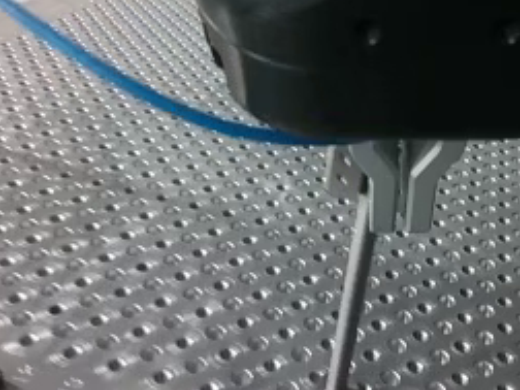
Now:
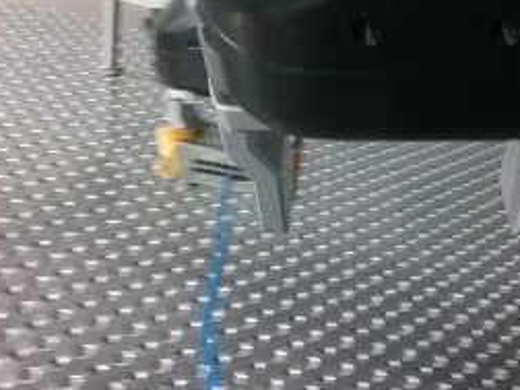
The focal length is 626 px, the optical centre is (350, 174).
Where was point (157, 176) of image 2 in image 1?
hidden
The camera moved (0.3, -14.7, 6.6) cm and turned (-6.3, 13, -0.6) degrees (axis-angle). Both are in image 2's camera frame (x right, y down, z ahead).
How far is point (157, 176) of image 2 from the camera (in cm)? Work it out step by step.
Same point in image 1: hidden, so can't triangulate
Estimated depth ≈ 46.7 cm
